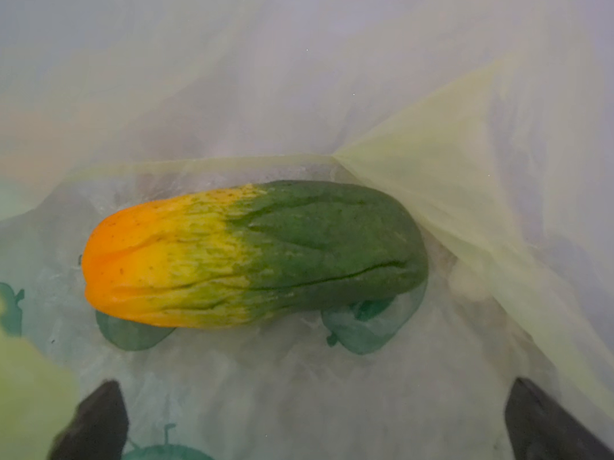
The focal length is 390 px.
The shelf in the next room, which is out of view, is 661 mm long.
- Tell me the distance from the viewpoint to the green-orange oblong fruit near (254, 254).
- 13.8 cm.
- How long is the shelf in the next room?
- 661 mm
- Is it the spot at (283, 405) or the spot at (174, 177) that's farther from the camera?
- The spot at (174, 177).
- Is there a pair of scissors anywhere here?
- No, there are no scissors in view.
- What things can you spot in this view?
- There is a ridged oblong fruit or vegetable, a translucent plastic-like sheet with green printed shapes, and two dark gripper tips at the bottom edge.
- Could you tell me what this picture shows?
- A ridged, oblong fruit or vegetable that fades from orange to dark green lies on a thin, translucent sheet, with dark gripper tips at the lower corners.
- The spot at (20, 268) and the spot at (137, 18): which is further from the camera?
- The spot at (137, 18).
